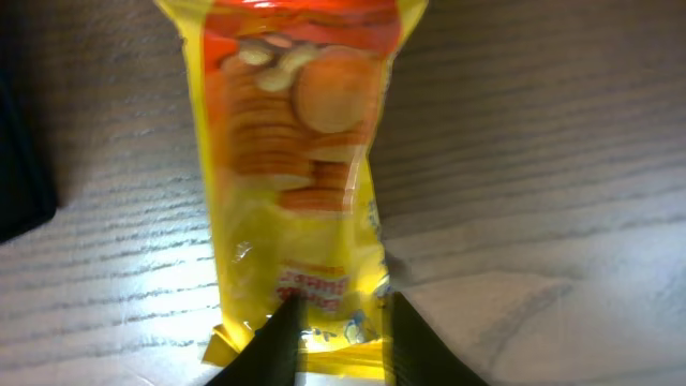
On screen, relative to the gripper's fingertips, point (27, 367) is lower.
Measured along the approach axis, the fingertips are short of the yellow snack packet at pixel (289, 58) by 1.0 cm.
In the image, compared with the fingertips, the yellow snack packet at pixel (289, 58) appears higher.
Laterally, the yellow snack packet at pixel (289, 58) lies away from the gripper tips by 1.1 cm left.
